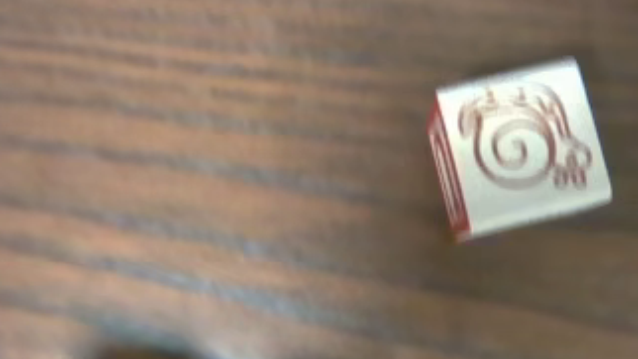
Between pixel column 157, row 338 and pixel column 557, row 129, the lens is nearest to pixel column 557, row 129.
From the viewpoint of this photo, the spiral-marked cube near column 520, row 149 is 0.131 m away.
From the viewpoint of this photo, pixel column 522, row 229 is 0.157 m away.
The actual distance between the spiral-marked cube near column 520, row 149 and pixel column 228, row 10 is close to 0.086 m.
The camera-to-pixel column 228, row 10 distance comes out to 0.174 m.
